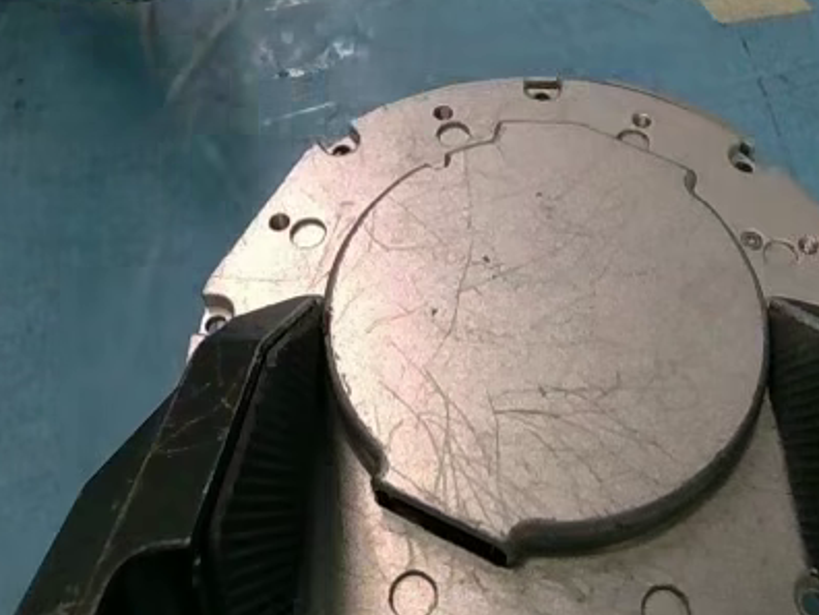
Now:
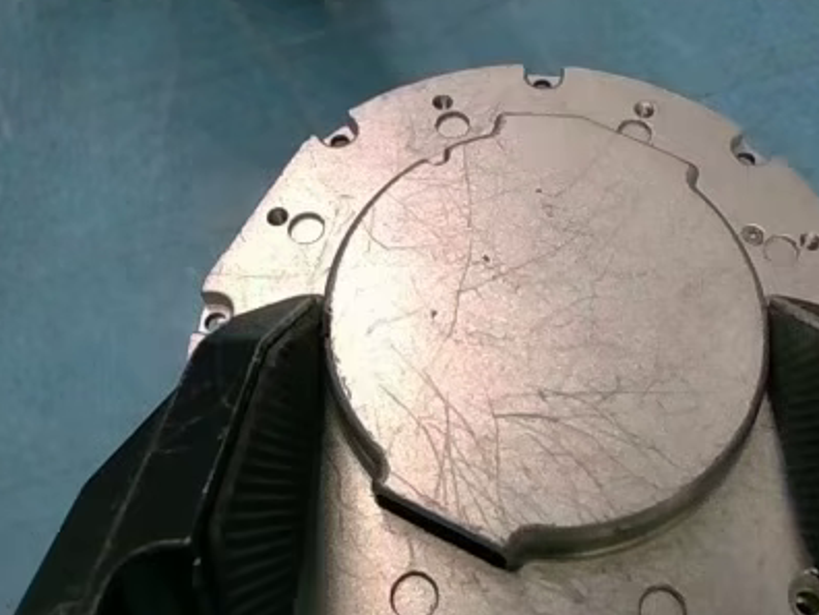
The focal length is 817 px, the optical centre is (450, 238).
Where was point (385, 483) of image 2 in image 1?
moved
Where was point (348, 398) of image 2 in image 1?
moved
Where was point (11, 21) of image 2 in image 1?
[4, 184]
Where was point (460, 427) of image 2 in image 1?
moved
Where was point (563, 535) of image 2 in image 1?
moved
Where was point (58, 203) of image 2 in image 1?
[30, 395]
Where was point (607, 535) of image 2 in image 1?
moved
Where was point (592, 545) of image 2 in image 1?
moved
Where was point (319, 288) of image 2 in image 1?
moved
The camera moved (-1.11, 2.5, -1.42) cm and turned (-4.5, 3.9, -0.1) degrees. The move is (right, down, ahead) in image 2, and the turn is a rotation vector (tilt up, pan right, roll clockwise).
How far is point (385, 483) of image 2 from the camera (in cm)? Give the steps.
Match in image 1: it moved, so can't triangulate
Estimated depth ≈ 8.4 cm
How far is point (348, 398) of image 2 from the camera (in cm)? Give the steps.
Match in image 1: it moved, so can't triangulate
Estimated depth ≈ 9.0 cm
